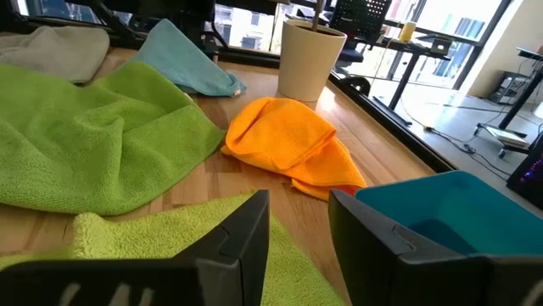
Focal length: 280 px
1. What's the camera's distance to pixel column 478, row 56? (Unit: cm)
445.8 cm.
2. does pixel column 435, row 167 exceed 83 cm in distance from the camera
Nope.
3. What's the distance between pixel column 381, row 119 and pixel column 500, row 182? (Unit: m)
2.726 m.
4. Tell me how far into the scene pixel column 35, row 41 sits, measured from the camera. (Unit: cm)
45.6 cm.
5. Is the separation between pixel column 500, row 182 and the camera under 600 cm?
Yep.
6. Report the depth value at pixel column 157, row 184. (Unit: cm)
27.9 cm.
